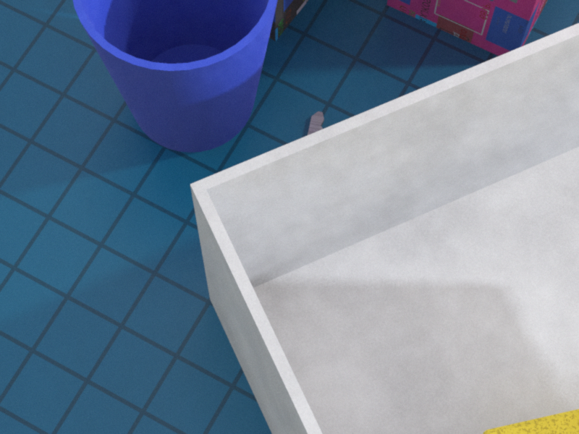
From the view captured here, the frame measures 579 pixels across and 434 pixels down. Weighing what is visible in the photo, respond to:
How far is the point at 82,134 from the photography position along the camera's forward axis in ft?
1.795

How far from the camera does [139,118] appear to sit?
0.524 m

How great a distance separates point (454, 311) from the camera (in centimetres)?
51.3

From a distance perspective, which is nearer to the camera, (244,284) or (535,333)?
(244,284)

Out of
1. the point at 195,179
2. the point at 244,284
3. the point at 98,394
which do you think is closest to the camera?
the point at 244,284

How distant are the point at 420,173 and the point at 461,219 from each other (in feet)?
0.178

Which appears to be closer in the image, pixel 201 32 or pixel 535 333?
pixel 535 333

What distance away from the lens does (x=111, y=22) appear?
0.509 metres

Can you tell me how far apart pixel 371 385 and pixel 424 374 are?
0.88 inches

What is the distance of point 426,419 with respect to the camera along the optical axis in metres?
0.496

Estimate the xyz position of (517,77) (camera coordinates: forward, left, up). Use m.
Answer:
(0.439, -0.082, 0.050)

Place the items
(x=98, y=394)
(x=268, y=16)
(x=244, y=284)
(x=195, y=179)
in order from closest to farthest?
(x=244, y=284), (x=268, y=16), (x=98, y=394), (x=195, y=179)

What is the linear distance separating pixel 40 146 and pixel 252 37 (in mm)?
135

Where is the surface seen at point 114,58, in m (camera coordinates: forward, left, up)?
(0.458, 0.065, 0.059)

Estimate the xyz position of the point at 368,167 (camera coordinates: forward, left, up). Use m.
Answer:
(0.453, -0.029, 0.018)

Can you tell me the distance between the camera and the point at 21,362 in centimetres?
50.7

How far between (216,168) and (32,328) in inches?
4.15

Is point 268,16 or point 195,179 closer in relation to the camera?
point 268,16

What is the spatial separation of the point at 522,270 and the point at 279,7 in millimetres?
156

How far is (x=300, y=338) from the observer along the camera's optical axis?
20.01 inches

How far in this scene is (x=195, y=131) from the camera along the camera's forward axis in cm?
51.7

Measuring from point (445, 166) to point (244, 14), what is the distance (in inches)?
4.34

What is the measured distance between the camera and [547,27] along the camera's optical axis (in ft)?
1.867
